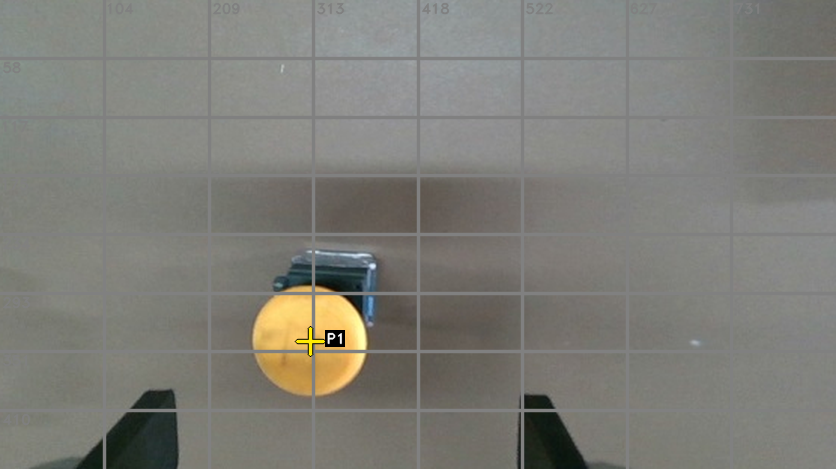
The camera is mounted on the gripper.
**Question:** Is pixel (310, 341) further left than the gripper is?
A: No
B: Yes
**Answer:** B

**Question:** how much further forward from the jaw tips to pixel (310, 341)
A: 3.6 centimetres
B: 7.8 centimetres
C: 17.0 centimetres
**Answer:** A

